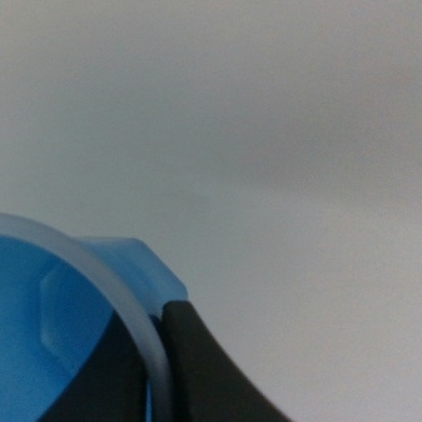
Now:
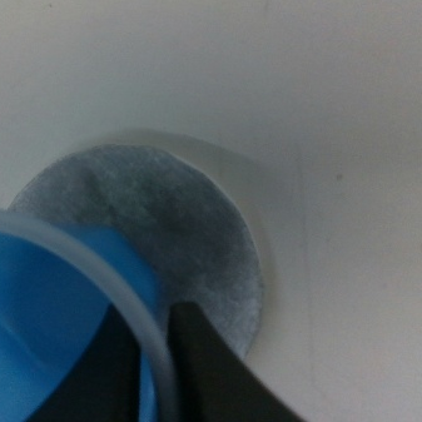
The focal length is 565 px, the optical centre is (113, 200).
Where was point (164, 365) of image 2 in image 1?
on the gripper
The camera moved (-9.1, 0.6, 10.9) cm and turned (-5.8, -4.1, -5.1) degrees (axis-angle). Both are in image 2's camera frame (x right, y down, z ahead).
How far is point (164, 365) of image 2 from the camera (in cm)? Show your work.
Same point in image 1: it moves with the camera, so can't triangulate
Estimated depth ≈ 10.5 cm
